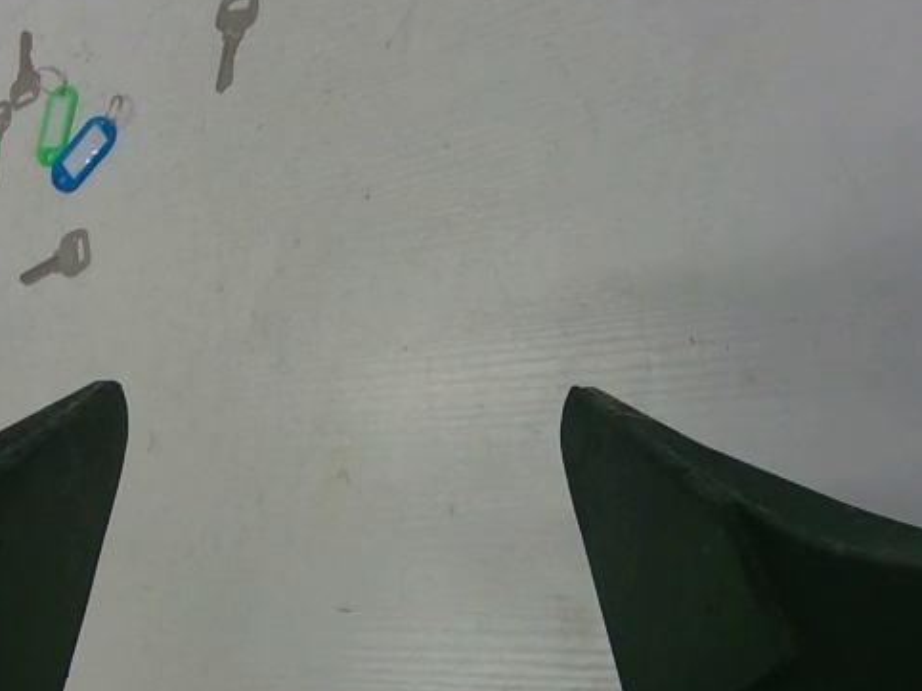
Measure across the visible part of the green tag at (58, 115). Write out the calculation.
Real span ≈ 4.8 cm
Endpoints: (48, 164), (65, 84)
Span in pixels = √((65 − 48)² + (164 − 84)²) = 82 px
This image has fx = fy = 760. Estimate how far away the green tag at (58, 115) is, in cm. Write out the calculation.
Depth = focal length × real span ÷ span in pixels = 760 × 4.8 ÷ 82 = 44.5 cm
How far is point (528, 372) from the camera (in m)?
0.269
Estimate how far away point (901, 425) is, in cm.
21.4
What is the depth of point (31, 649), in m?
0.106
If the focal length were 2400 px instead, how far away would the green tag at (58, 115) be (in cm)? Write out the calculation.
Depth = focal length × real span ÷ span in pixels = 2400 × 4.8 ÷ 82 = 140.5 cm
